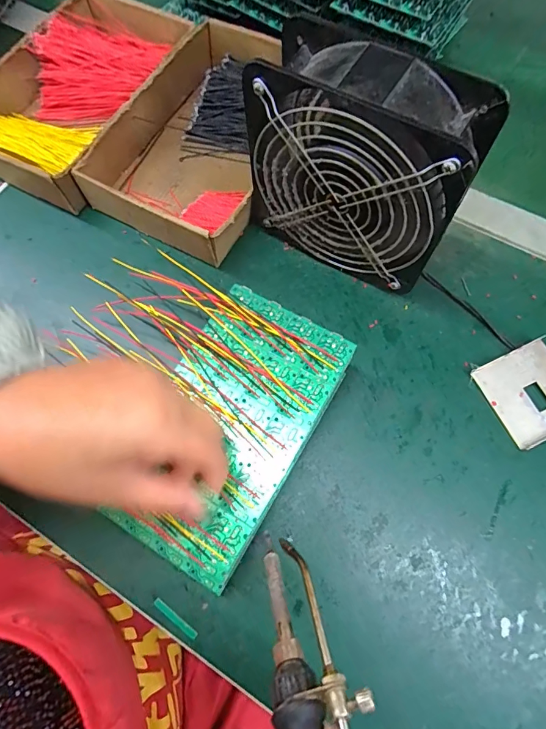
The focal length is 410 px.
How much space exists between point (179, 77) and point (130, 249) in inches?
7.74

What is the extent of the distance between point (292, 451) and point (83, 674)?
155 millimetres

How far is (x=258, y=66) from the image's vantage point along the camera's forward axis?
244 mm

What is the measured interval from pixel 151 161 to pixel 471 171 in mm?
315

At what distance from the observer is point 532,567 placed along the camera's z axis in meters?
0.282

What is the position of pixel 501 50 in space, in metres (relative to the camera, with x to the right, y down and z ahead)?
(0.262, -0.359, 0.473)

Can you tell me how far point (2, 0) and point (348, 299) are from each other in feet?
1.827

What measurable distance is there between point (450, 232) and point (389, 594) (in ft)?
1.003

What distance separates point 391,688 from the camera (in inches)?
10.33

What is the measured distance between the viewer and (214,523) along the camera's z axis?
258mm

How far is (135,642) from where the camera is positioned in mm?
301

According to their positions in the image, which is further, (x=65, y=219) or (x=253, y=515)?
(x=65, y=219)

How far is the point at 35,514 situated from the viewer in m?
0.287

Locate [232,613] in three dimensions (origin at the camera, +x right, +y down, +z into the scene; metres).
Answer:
(-0.027, 0.166, 0.276)

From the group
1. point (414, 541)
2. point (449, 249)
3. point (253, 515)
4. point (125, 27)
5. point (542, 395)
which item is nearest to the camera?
point (253, 515)

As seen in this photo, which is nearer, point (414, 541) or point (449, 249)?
point (414, 541)

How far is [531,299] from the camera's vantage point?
0.353m

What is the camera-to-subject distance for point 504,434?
0.314m

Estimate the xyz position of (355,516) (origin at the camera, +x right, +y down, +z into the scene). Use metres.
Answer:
(0.059, 0.109, 0.296)

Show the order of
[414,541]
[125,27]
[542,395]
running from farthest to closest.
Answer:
[125,27] > [542,395] > [414,541]

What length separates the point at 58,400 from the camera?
0.193m

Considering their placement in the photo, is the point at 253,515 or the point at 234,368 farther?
the point at 234,368

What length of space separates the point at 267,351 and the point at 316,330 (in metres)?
0.039
